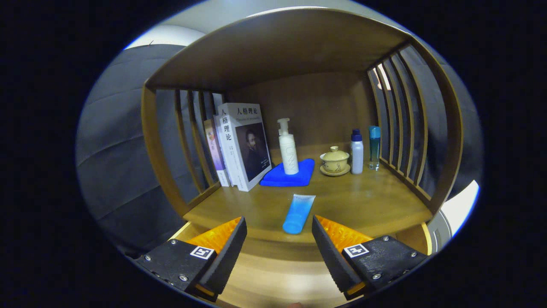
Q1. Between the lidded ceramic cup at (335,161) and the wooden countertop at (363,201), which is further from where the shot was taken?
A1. the lidded ceramic cup

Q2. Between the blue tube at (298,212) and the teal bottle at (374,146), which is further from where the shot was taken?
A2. the teal bottle

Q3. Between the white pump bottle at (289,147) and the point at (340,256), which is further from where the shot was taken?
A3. the white pump bottle at (289,147)

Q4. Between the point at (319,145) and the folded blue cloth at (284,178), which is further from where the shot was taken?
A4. the point at (319,145)

